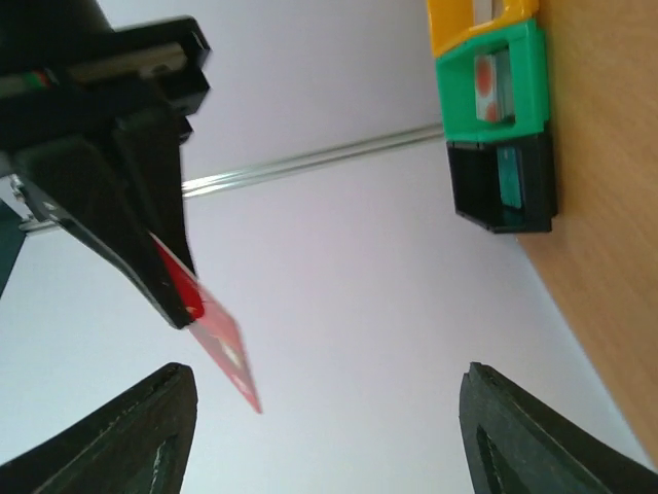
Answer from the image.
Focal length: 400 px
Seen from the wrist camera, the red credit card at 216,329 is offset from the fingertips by 1.6 in left.
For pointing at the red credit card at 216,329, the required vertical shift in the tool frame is down.
